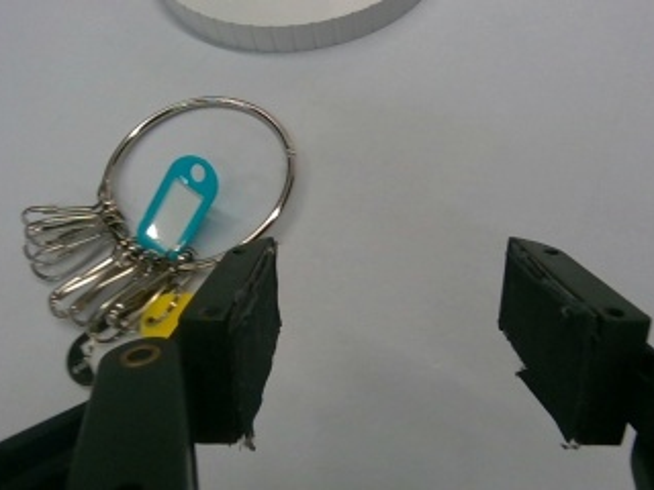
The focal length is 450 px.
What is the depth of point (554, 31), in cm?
22.2
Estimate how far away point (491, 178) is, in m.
0.19
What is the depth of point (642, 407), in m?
0.07
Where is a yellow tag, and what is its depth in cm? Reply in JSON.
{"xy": [160, 321], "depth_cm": 16.4}
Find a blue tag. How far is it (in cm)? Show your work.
Location: (187, 190)
Edges: (156, 251), (203, 160)
Apparent span = √((203 − 156)² + (251 − 160)²) = 102 px
Real span ≈ 4.1 cm
Depth = focal length × real span / apparent span = 450 × 4.1 / 102 = 18.1 cm
